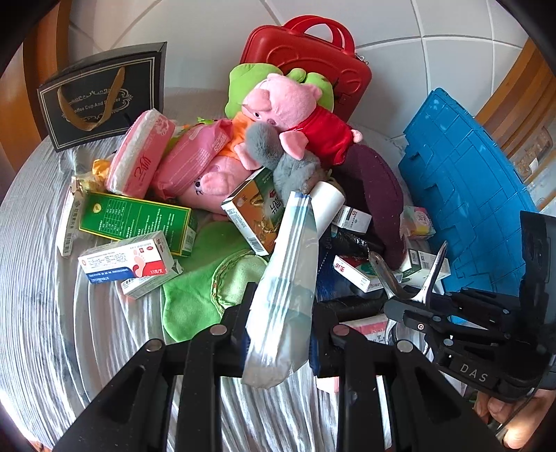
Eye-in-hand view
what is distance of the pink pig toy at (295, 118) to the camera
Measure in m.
I'd estimate 0.269m.
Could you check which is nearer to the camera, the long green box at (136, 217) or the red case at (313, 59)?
The long green box sits closer.
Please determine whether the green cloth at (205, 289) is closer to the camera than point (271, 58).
yes
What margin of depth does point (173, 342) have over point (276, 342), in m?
It's 0.139m deeper.
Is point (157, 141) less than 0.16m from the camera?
no
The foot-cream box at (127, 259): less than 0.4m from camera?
yes
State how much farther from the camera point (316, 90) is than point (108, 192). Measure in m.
0.102m, approximately.
